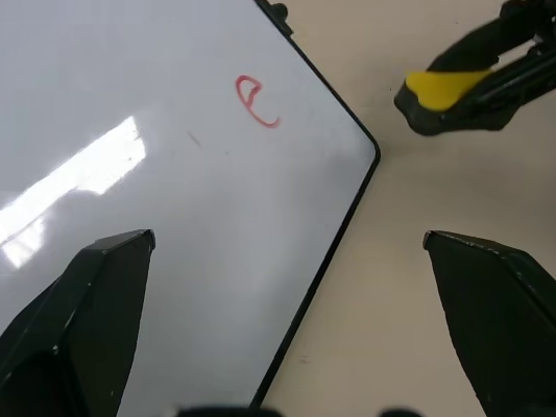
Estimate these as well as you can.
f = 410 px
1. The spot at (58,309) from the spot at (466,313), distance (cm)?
7.8 centimetres
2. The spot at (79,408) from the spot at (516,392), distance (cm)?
7.3 centimetres
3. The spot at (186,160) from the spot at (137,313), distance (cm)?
10.7 centimetres
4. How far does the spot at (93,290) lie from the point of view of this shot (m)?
Close to 0.066 metres.
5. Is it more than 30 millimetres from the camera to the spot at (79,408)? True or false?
True
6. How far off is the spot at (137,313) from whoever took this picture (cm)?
Approximately 8.9 centimetres.
